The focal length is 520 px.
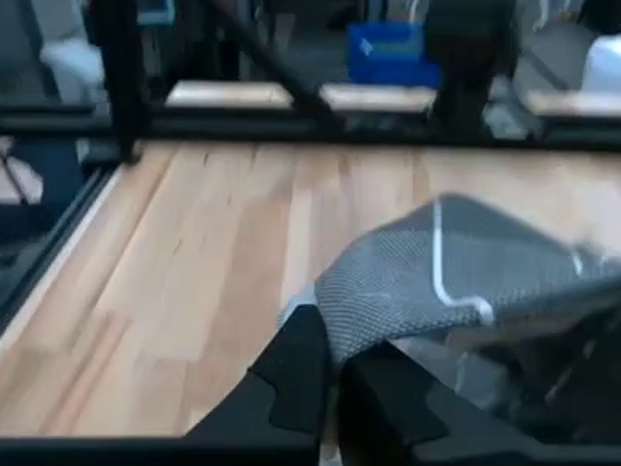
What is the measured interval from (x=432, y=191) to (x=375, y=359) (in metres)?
0.43

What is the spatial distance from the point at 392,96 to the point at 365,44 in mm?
1454

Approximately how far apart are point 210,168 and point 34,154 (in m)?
0.86

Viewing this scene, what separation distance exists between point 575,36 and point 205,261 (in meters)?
4.21

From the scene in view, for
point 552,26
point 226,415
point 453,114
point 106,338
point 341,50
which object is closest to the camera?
point 226,415

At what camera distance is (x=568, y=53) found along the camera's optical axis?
348.0cm

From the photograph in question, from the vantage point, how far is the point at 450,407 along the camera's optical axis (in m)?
0.07

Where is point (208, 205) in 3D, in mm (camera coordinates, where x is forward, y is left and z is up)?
(467, 94, 25)

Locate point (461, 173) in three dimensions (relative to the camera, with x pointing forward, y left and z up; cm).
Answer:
(52.4, -14.9, 5.9)

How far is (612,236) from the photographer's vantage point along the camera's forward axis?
0.44 meters

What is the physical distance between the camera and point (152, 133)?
0.57 metres

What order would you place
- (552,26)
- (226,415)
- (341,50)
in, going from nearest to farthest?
(226,415) < (341,50) < (552,26)

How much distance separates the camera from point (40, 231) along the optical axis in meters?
1.09

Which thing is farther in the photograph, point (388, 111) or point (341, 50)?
point (341, 50)

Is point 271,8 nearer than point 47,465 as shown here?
No

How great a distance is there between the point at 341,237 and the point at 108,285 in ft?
0.62

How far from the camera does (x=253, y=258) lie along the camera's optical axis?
0.41 m

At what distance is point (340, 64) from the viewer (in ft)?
8.08

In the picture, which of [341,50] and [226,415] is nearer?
[226,415]

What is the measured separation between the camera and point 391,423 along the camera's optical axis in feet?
0.21

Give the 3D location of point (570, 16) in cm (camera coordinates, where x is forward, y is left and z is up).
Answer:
(416.7, -202.2, 168.7)

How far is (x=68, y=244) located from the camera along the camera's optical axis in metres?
0.41

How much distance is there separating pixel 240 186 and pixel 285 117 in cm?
12.8
